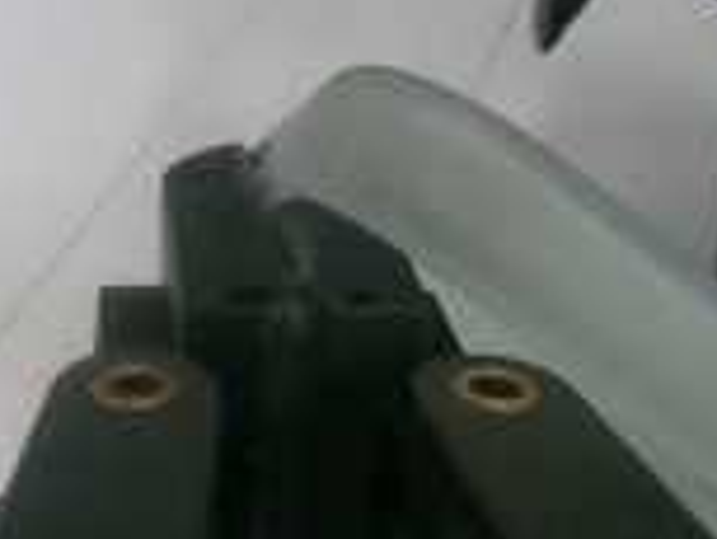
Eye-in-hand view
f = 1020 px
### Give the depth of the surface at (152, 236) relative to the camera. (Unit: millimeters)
309 mm.

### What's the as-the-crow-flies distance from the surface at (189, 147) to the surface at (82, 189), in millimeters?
45 mm.

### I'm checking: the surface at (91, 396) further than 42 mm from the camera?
Yes.

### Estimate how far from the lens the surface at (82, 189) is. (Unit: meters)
0.310 m.

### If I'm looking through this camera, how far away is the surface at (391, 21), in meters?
0.432 m.

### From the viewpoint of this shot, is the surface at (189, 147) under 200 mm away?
No.

